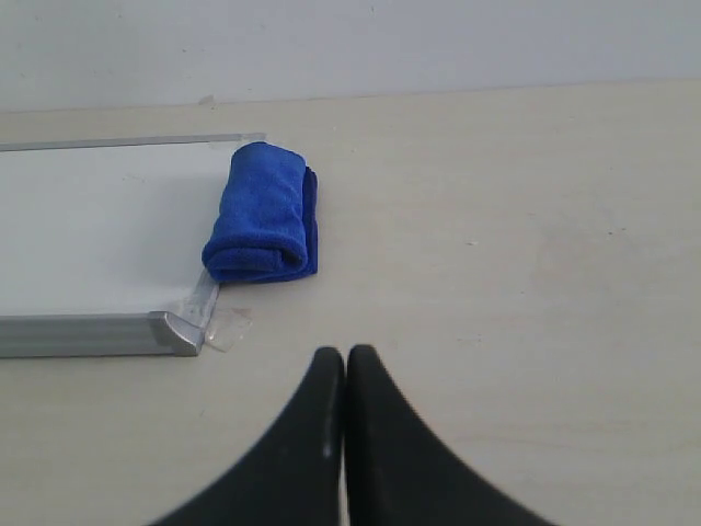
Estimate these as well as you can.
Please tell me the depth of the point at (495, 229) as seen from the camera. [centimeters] It's about 43.0 cm away.
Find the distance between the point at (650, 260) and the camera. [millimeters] Maybe 388 mm.
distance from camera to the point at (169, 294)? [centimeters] It's 39.0 cm away.
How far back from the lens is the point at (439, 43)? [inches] 24.9 in from the camera.
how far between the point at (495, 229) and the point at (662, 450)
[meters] Close to 0.198 m.
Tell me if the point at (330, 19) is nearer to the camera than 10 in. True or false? False
